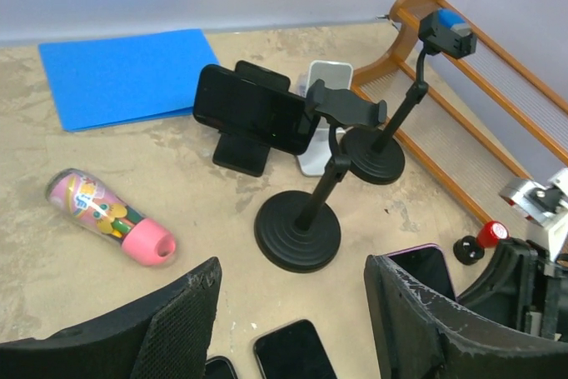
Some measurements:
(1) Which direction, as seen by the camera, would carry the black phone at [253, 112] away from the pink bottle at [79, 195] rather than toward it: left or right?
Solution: right
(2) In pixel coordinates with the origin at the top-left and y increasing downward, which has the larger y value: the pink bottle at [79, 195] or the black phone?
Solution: the pink bottle
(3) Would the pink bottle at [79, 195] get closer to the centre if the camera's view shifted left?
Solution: yes
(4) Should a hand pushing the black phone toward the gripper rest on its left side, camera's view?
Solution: yes
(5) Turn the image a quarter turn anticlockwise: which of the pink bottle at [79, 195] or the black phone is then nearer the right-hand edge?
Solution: the pink bottle
